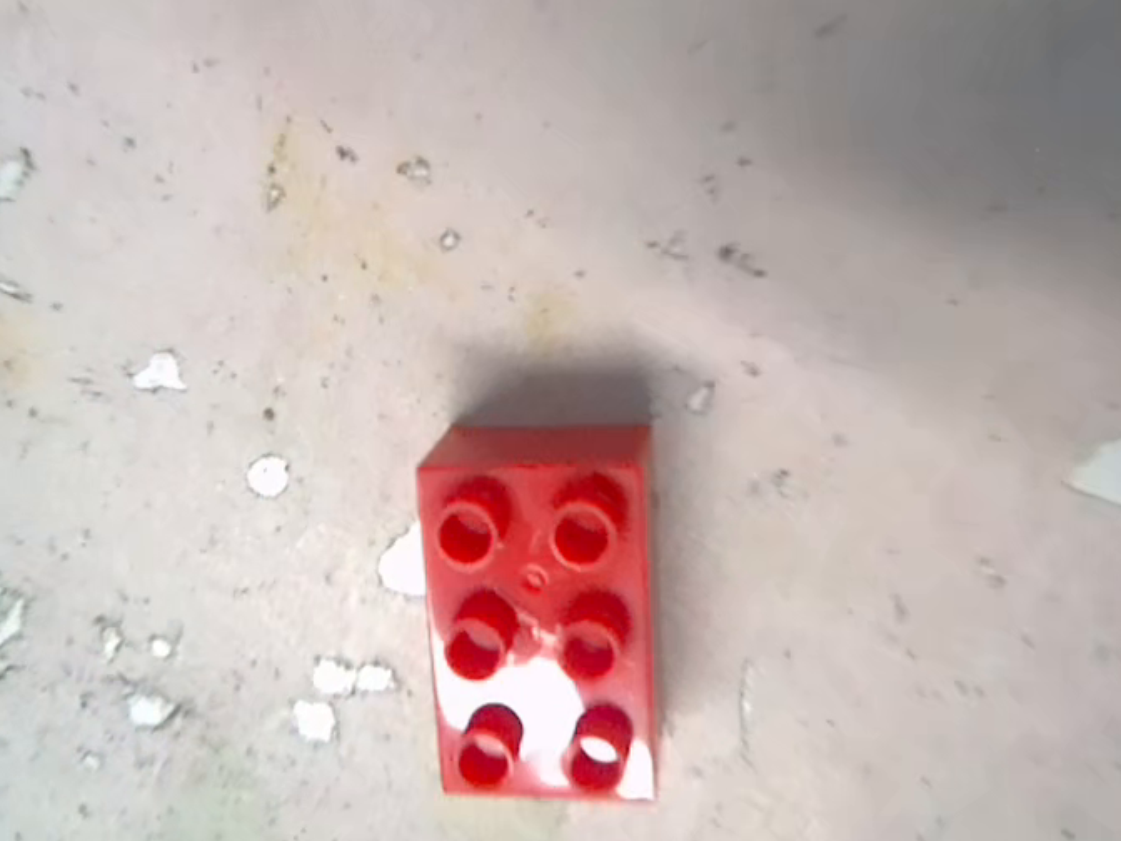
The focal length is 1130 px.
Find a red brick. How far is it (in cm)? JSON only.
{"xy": [539, 614], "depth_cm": 15.4}
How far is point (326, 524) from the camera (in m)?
0.180
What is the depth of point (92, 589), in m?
0.189
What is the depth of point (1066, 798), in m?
0.167
